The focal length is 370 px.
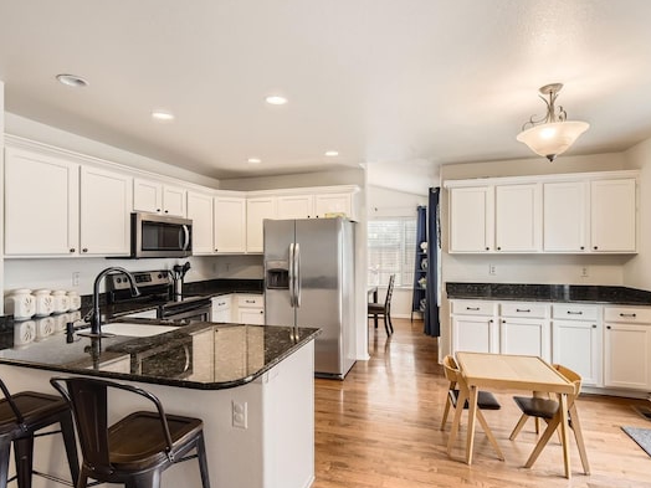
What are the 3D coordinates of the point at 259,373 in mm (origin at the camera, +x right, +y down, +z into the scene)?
(-272, 526, 1500)

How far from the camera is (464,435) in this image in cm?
283

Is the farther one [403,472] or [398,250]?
[398,250]

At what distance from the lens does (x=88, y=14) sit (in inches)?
64.1

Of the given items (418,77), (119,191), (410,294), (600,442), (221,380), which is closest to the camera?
(221,380)

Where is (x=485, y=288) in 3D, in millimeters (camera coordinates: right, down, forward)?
(1840, 518, 4326)

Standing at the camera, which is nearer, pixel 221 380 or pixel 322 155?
pixel 221 380

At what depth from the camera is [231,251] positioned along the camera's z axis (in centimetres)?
489

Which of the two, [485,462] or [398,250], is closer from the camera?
[485,462]

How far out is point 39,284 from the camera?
303 cm

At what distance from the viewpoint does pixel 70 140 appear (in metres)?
3.32

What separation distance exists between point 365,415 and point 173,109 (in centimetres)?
292

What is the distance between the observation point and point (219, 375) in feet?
4.85

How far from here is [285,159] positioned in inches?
171

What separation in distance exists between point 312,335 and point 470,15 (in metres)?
1.78

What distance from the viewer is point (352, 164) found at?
15.3 ft

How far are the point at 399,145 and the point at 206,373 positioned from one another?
3.05 meters

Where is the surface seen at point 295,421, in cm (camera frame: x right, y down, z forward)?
(-17, 97, 201)

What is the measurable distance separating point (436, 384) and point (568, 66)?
306 centimetres

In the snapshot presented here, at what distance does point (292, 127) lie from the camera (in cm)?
321

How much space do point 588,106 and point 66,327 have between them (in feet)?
12.9

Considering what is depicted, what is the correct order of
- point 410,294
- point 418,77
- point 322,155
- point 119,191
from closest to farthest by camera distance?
point 418,77, point 119,191, point 322,155, point 410,294

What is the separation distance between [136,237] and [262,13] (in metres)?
2.58
